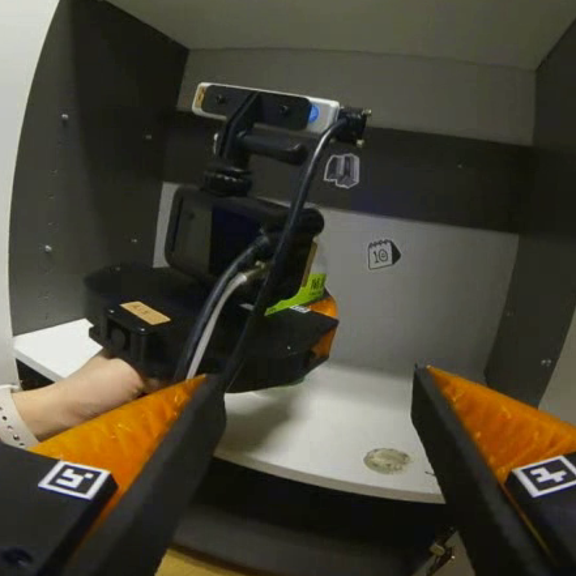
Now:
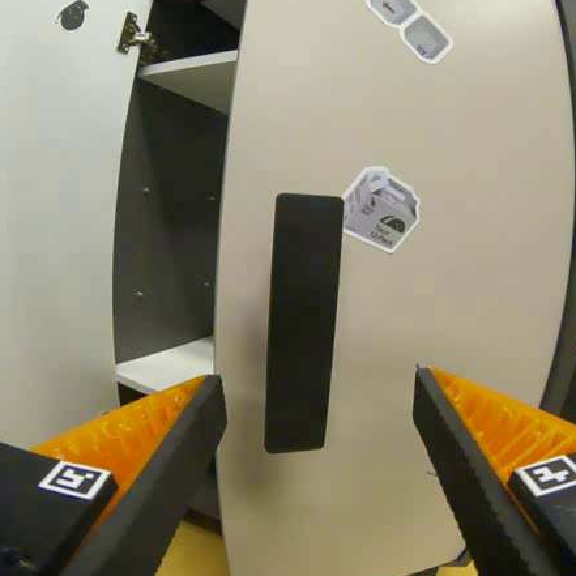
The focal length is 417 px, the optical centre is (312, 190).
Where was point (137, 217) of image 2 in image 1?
[49, 152]
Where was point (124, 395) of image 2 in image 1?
[25, 375]
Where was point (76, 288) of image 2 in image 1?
out of view
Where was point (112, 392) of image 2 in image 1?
[10, 371]
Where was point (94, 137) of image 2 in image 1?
[6, 47]
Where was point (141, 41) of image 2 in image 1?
out of view
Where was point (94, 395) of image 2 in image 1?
out of view
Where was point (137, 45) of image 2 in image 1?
out of view
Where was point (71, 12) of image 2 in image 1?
out of view
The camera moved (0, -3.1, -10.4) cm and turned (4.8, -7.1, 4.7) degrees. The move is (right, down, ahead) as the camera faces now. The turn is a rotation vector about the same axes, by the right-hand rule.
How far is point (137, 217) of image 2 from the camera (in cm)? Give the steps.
Match in image 1: (49, 152)
Lens distortion: too large to triangulate
Depth ≈ 50.1 cm
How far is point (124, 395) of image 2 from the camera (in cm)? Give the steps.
Match in image 1: (25, 375)
Lens distortion: too large to triangulate
Depth ≈ 44.2 cm
